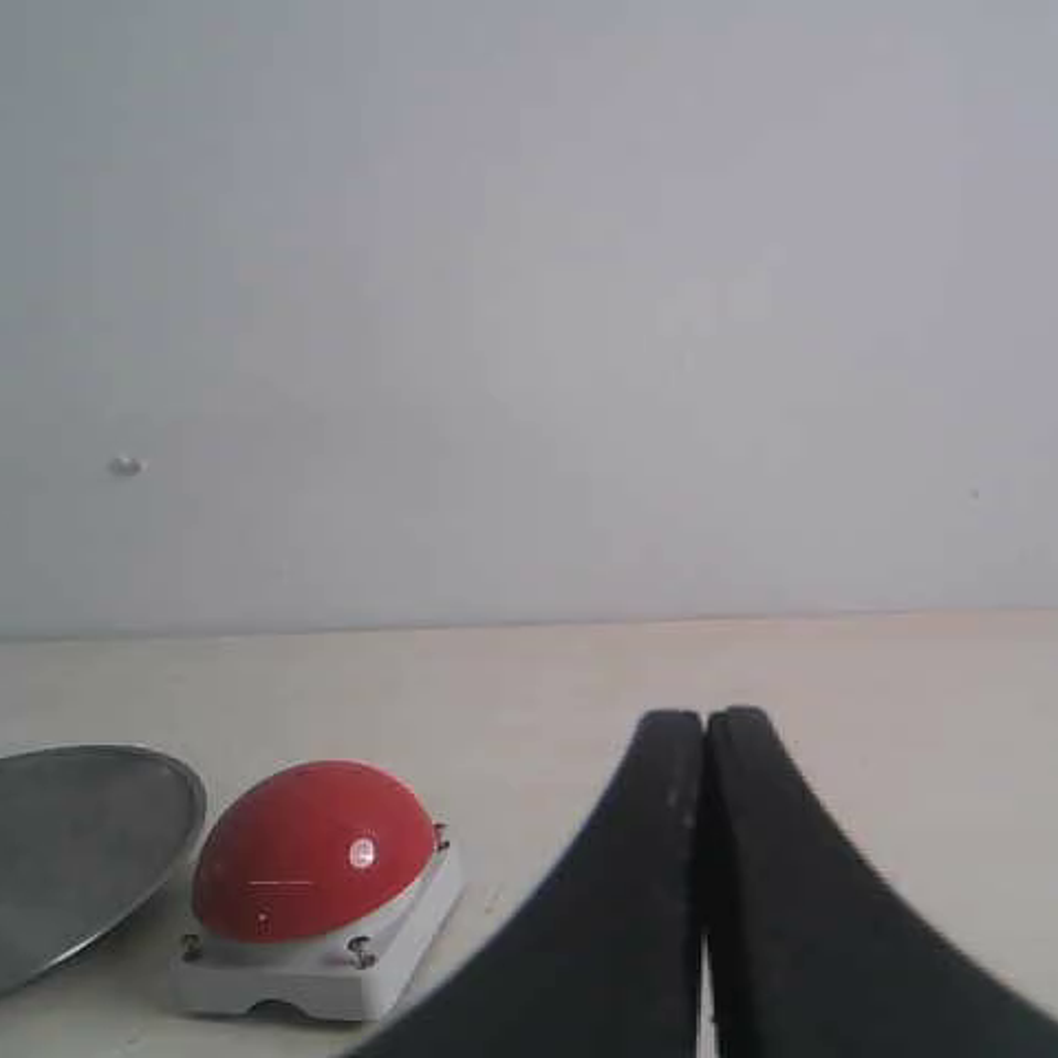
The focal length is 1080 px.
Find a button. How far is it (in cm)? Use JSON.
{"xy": [316, 849], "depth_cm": 40.2}
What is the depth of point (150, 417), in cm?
69.0
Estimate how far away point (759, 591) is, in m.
0.708
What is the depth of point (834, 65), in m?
0.594
